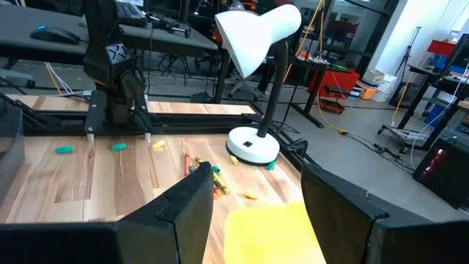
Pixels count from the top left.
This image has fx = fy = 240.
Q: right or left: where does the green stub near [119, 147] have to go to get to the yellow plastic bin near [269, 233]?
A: Right.
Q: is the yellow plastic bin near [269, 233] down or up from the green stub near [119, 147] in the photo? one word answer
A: Down.
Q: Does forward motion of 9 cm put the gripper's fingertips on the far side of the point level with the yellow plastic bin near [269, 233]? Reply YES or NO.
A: NO.
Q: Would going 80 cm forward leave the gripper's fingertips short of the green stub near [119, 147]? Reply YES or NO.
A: NO.
